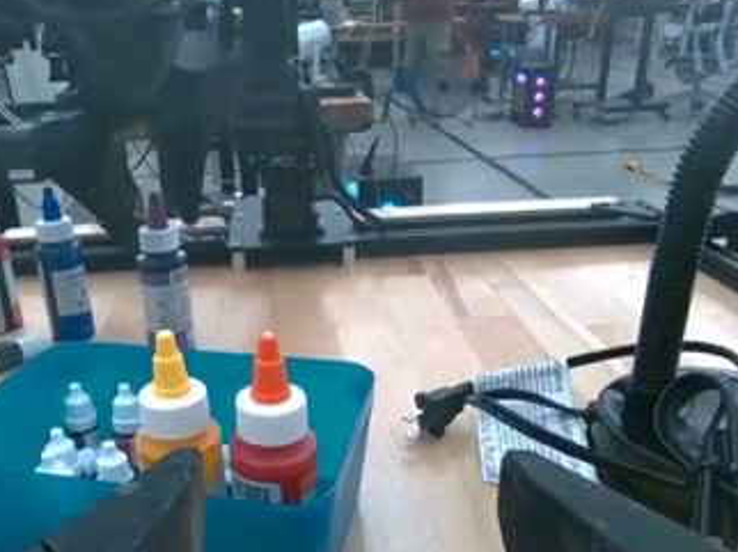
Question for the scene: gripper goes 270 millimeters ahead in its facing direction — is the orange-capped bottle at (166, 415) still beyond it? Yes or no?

no

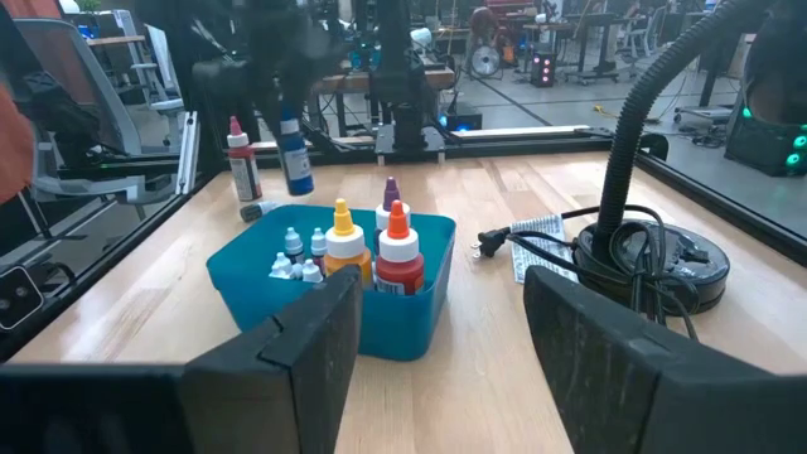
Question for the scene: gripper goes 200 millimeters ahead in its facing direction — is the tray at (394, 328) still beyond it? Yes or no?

no

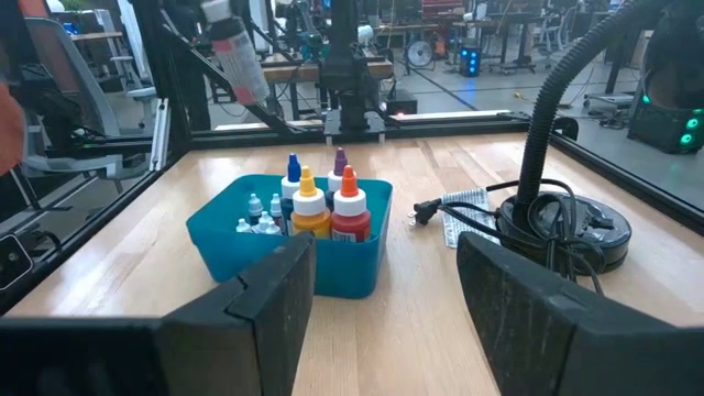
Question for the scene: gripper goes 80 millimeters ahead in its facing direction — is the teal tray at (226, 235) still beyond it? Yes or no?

yes

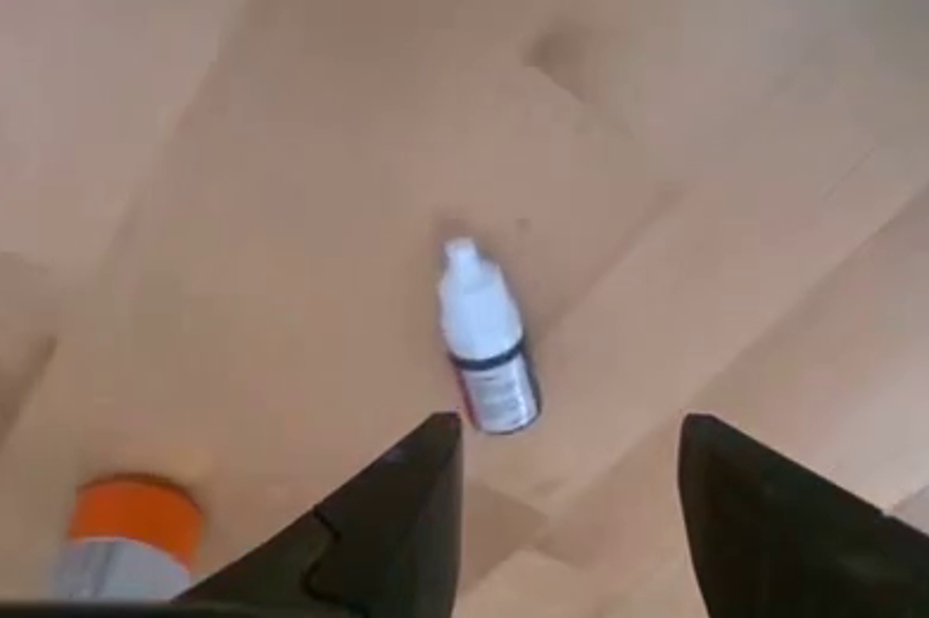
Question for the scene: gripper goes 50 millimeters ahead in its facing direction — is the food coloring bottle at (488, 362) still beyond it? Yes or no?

yes

